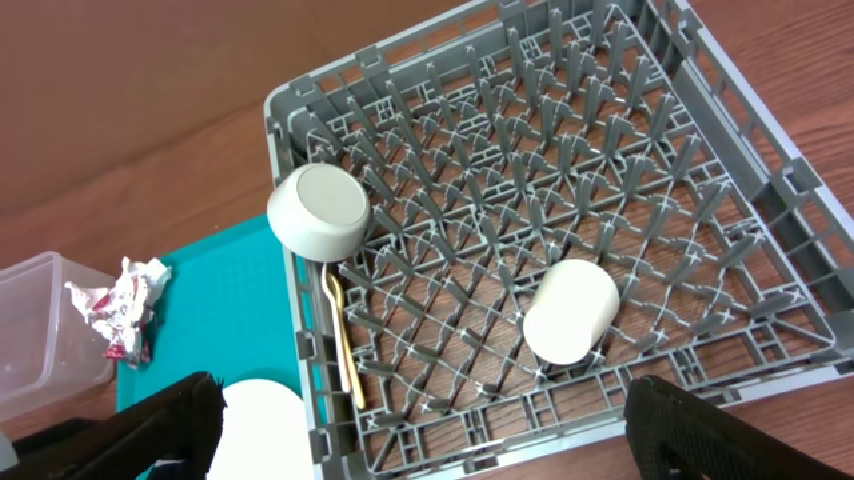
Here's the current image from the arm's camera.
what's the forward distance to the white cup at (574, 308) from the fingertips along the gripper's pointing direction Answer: 8.9 inches
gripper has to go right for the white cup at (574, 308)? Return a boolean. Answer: True
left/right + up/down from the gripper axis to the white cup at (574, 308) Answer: Right: 4.8 inches; down: 5.0 inches
